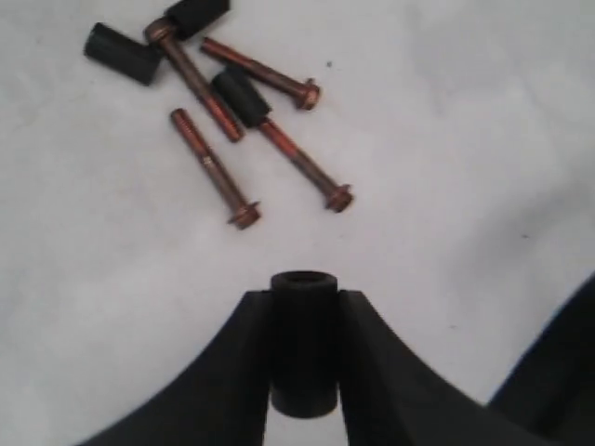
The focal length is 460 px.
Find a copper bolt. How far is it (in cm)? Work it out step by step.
Location: (246, 216)
Edges: (172, 121), (252, 224)
Span in pixels = sqrt((252 - 172)^2 + (224 - 121)^2) = 130 px
Physical span ≈ 7.0 cm
Distance from the camera = focal length * physical span / span in pixels = 460 * 7.0 / 130 = 24.8 cm
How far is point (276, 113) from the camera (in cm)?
27.8
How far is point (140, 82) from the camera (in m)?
0.24
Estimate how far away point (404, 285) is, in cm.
30.3
